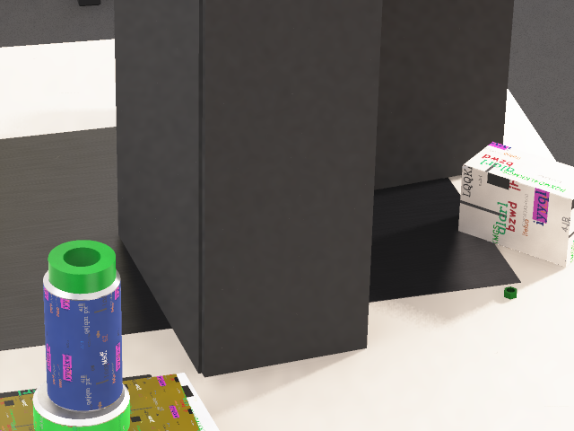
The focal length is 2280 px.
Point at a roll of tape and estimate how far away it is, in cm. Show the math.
Location: (82, 267)
Opposite edges: (48, 266), (115, 266)
Size in pixels = 115 - 48 = 67 px
Real size ≈ 5.6 cm
Distance = focal length × real size / size in pixels = 2280 × 5.6 / 67 = 190.6 cm
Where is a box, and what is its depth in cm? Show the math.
Location: (519, 202)
Opposite edges: (507, 247), (536, 156)
Size in pixels = √((536 - 507)² + (247 - 156)²) = 96 px
Real size ≈ 10.2 cm
Distance = focal length × real size / size in pixels = 2280 × 10.2 / 96 = 242.2 cm
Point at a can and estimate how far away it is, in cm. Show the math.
Location: (83, 347)
Opposite edges: (46, 342), (121, 340)
Size in pixels = √((121 - 46)² + (342 - 340)²) = 75 px
Real size ≈ 6.5 cm
Distance = focal length × real size / size in pixels = 2280 × 6.5 / 75 = 197.6 cm
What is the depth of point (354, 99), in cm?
209.8
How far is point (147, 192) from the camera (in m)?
2.279
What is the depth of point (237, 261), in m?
2.140
